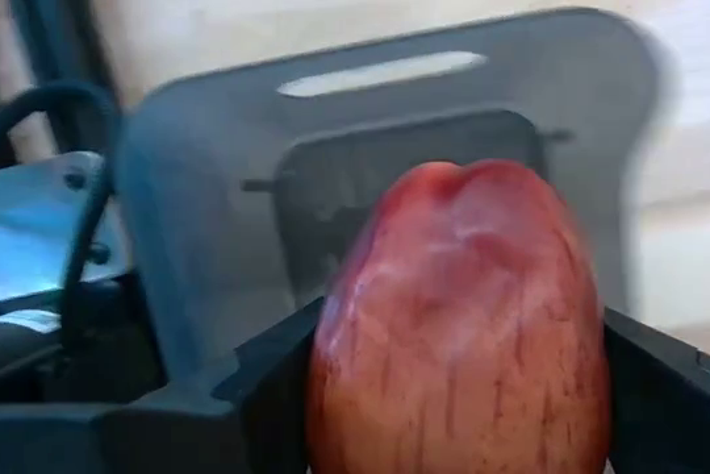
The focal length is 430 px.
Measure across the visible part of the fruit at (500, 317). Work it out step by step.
Physical size ~ 5.3 cm
Opposite edges: (321, 317), (601, 317)
Apparent size = 601 - 321 = 280 px
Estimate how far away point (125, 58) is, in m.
0.186
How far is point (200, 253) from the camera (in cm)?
17.9
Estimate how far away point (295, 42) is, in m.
0.180
